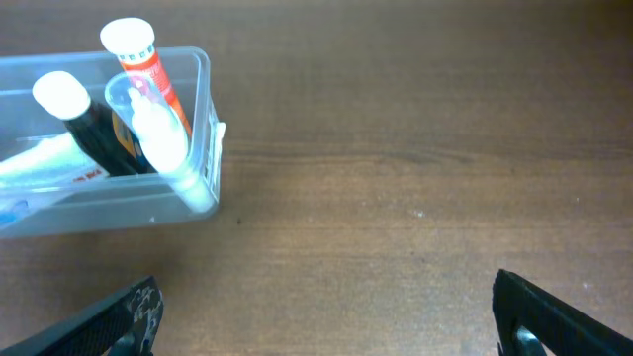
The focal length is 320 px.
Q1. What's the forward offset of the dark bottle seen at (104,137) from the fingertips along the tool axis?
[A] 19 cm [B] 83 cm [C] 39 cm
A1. A

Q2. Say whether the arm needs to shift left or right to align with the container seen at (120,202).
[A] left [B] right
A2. A

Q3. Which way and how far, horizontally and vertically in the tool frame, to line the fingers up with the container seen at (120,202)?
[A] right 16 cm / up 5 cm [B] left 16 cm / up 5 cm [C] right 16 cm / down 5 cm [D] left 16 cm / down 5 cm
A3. D

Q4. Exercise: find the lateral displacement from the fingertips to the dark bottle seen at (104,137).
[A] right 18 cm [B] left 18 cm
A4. B

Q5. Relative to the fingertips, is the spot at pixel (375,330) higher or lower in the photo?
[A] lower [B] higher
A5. A

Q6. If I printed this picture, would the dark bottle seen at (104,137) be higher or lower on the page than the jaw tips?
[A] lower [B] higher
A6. B

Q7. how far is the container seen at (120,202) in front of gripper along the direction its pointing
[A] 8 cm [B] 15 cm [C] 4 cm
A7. B

